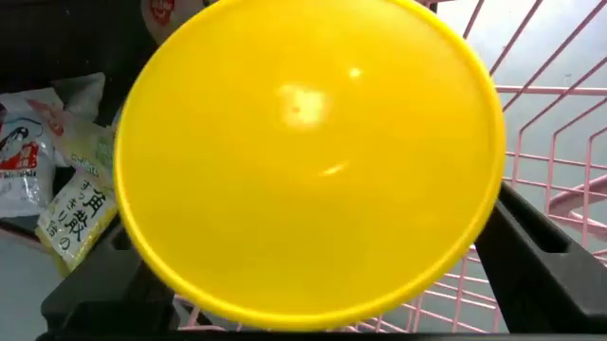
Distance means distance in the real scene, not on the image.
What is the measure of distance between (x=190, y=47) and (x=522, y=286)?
0.328 ft

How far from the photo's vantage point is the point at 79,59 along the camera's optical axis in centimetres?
53.4

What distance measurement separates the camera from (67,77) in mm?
592

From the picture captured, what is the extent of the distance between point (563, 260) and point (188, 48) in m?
0.100

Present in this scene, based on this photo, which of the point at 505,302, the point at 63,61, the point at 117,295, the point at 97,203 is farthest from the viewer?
the point at 63,61

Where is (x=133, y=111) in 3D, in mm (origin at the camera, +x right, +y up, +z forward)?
(-37, 13, 67)

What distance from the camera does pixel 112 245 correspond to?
7.8 cm

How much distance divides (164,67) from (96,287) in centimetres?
5.0

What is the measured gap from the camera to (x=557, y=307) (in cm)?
6.8

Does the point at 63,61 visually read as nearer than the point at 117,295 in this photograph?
No

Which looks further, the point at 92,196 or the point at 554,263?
the point at 92,196

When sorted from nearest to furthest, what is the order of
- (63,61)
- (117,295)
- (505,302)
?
(117,295) → (505,302) → (63,61)

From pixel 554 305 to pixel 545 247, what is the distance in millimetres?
18

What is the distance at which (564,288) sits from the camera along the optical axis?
67 mm

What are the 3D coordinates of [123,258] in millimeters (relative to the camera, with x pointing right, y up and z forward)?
(-43, -21, 75)

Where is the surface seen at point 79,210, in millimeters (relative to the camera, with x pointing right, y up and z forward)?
(-323, -56, 449)

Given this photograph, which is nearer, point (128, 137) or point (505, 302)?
point (128, 137)

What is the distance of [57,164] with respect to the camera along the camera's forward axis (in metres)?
0.512

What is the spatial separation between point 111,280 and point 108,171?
0.223 meters

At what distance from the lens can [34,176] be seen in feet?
1.637

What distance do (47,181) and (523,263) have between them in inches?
24.75

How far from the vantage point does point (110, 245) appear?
7.8 centimetres

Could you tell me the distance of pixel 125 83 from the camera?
0.562 meters
